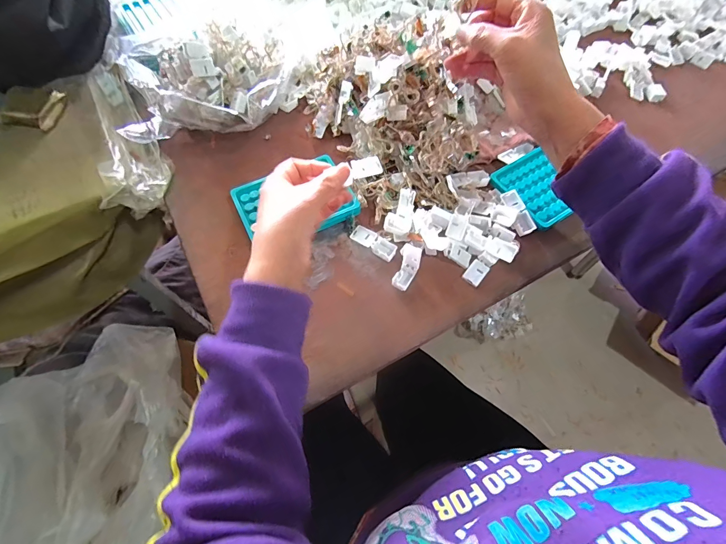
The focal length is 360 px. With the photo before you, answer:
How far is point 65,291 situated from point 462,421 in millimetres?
617

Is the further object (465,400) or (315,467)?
(465,400)

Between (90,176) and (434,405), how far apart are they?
0.58m

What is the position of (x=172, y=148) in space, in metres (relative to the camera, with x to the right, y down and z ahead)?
(-0.265, -0.172, 0.495)

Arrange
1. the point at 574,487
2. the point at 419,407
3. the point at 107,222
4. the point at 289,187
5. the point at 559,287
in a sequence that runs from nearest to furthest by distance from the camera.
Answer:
the point at 574,487
the point at 289,187
the point at 107,222
the point at 419,407
the point at 559,287

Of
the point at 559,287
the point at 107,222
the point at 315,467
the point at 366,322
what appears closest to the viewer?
the point at 366,322

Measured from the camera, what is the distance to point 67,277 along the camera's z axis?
48.1 centimetres

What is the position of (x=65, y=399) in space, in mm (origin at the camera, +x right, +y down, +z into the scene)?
(-440, 190, 527)

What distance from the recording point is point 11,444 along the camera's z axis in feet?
1.41

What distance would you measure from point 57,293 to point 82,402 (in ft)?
0.57

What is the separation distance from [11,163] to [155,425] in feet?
1.19

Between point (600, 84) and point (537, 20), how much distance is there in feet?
1.06

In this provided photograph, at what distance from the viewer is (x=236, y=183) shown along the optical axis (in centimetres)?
46.3

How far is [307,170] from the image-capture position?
13.73 inches

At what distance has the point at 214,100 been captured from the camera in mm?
468

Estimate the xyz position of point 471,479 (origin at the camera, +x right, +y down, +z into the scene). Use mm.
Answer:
(91, 174, 297)

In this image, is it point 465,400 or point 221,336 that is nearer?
point 221,336

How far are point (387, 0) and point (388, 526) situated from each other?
2.531ft

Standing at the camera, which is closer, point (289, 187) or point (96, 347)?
point (289, 187)

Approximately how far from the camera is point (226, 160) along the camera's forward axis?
48.2 cm

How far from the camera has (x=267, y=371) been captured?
0.837 ft

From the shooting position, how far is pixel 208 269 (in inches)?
15.98

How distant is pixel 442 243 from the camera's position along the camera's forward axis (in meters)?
0.40
